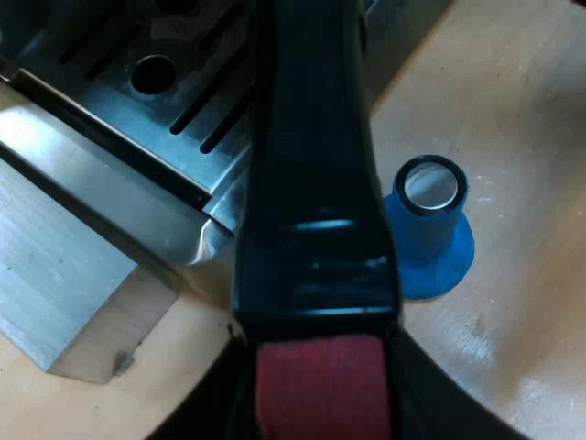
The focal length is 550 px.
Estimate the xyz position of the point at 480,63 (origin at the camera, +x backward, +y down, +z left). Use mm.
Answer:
(-287, -87, -92)

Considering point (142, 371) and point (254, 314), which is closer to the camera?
point (254, 314)

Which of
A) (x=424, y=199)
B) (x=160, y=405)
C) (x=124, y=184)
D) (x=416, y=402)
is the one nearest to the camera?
(x=416, y=402)

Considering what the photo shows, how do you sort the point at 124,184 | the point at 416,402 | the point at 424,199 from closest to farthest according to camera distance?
the point at 416,402 < the point at 424,199 < the point at 124,184

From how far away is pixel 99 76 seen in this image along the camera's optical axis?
0.24 metres

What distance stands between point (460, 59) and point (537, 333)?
0.14m

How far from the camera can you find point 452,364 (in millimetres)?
237

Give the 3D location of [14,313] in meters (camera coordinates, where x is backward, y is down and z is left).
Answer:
(-0.213, 0.030, 0.109)

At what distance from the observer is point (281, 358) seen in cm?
8.4

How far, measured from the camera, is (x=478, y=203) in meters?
0.26

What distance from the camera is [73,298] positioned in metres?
0.21

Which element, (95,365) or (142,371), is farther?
(142,371)

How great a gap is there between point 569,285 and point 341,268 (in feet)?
0.63

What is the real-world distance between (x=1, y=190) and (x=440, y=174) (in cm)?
17.8

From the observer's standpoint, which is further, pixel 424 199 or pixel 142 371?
pixel 142 371

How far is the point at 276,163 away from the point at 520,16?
0.826 feet

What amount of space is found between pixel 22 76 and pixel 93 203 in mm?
72

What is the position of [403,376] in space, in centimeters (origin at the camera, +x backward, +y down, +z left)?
(-8.8, 2.2, -1.6)

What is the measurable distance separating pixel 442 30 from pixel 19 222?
22.6cm

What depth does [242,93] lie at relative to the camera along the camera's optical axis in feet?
0.75

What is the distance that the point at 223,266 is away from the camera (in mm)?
220

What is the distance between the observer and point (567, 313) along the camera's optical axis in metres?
0.24

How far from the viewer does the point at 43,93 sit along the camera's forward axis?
0.24m
